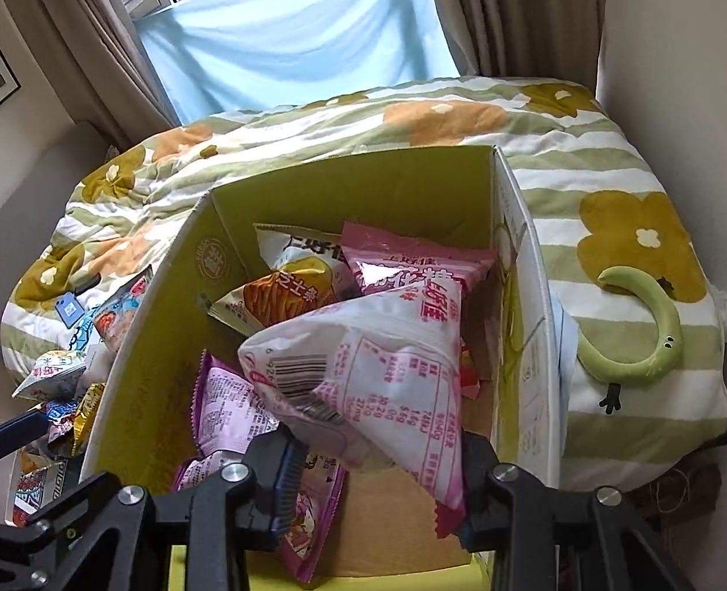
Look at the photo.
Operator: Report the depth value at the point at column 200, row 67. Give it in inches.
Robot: Estimated at 45.4 in.
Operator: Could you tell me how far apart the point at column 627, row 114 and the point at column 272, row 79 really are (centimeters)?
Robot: My estimate is 126.6 cm.
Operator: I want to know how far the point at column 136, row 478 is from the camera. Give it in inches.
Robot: Close to 6.6 in.
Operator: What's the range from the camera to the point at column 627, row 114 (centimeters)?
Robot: Approximately 72.0 cm.
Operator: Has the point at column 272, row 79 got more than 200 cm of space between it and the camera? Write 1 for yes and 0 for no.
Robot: 0
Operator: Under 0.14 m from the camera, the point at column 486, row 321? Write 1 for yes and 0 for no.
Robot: 0
